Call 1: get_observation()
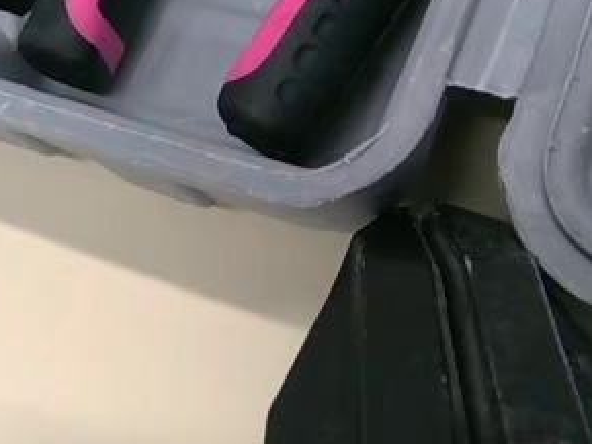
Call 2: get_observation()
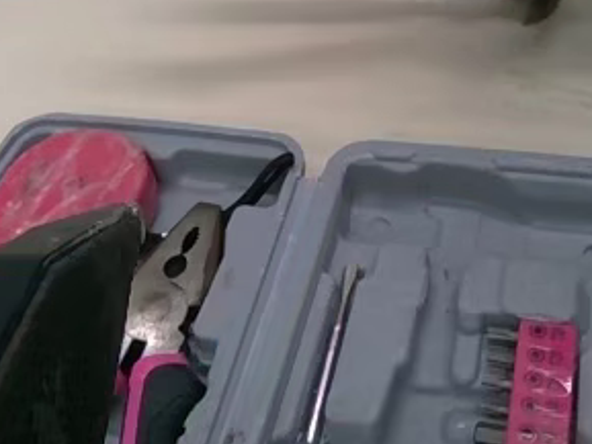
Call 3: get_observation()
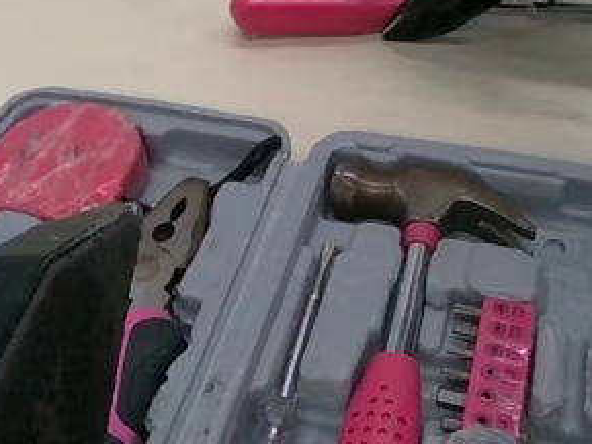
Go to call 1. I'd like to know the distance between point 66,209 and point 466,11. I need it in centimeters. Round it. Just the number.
6
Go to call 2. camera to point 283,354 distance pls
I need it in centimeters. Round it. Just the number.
23
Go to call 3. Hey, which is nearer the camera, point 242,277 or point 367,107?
point 242,277
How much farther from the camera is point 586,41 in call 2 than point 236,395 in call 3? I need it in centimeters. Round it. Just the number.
9
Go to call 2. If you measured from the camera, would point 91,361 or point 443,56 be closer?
point 91,361
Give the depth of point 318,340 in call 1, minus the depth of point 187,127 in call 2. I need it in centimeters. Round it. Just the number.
-22
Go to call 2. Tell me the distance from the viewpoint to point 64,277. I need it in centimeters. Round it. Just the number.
8
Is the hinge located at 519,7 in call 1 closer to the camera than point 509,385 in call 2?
yes
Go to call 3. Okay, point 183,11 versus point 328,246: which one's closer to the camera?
point 328,246
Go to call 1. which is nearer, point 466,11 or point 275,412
point 275,412
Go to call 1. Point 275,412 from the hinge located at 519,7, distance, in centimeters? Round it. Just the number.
5
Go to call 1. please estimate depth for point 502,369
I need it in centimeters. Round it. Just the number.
7
